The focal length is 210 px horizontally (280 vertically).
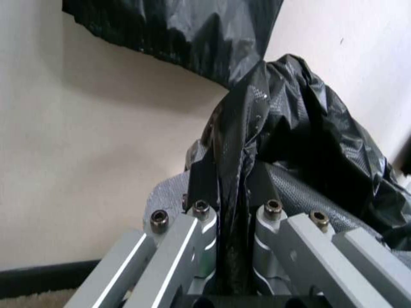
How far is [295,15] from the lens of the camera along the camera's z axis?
15.41 inches

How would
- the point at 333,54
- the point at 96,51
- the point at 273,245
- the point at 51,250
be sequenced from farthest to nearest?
the point at 333,54 → the point at 51,250 → the point at 96,51 → the point at 273,245

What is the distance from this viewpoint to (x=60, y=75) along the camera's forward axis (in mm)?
265

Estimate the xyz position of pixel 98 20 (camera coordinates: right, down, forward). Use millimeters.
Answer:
(-104, -100, 203)

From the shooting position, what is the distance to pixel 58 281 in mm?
388

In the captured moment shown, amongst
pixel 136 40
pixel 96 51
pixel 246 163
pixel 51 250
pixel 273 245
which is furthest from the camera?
pixel 51 250

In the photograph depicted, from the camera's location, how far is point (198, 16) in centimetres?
24.2

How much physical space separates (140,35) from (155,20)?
1.9 cm

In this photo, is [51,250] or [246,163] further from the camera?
[51,250]

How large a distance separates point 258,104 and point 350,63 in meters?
0.55

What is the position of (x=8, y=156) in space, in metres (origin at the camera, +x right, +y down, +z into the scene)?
(-0.261, 0.000, 0.273)

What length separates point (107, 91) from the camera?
300mm

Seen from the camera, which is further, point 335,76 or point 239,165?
point 335,76

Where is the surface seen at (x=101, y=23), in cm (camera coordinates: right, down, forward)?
(-10.3, -9.9, 20.5)

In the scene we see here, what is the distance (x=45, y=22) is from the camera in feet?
0.78

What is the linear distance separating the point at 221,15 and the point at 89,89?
0.641 ft

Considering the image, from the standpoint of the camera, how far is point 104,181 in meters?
0.35

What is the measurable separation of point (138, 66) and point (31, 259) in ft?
1.00

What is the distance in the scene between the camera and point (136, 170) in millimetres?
375

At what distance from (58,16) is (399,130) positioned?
1135 mm

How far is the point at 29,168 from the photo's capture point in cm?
29.1

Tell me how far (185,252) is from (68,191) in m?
0.33

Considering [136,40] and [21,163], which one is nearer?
[136,40]
